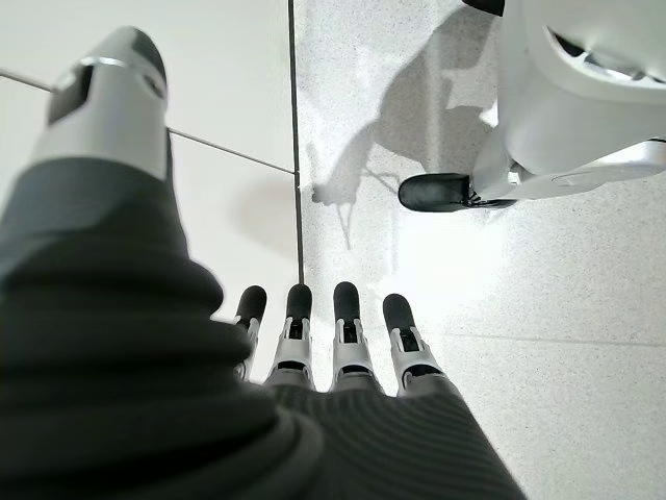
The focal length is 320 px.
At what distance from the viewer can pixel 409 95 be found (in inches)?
22.53

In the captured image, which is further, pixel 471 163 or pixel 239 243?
pixel 471 163

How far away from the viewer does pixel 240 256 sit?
0.374 metres

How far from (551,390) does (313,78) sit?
25.89 inches

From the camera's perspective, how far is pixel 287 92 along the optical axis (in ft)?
1.705

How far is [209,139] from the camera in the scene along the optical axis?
0.324 m

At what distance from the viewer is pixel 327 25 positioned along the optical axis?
1.972ft

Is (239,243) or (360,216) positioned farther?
(360,216)

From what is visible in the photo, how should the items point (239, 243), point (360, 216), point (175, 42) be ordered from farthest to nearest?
1. point (360, 216)
2. point (239, 243)
3. point (175, 42)

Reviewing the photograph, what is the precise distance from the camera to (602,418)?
1.709 feet

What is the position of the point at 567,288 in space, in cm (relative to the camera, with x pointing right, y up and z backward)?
(40.3, -9.0, -52.4)

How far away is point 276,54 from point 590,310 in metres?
0.616

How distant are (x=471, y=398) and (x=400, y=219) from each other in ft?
1.059

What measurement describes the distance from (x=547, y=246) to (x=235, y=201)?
1.610 feet

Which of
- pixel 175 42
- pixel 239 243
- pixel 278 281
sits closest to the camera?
pixel 175 42

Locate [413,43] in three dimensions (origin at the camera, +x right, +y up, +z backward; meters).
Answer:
(0.177, 0.321, -0.571)

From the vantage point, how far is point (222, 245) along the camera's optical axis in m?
0.339

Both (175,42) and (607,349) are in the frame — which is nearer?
(175,42)

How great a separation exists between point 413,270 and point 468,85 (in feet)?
1.052

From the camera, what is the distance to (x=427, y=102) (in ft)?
1.857

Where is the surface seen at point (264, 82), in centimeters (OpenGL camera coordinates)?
(-6.1, 19.9, -44.4)

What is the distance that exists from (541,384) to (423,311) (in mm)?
206

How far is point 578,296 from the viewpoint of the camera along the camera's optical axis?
0.522 meters
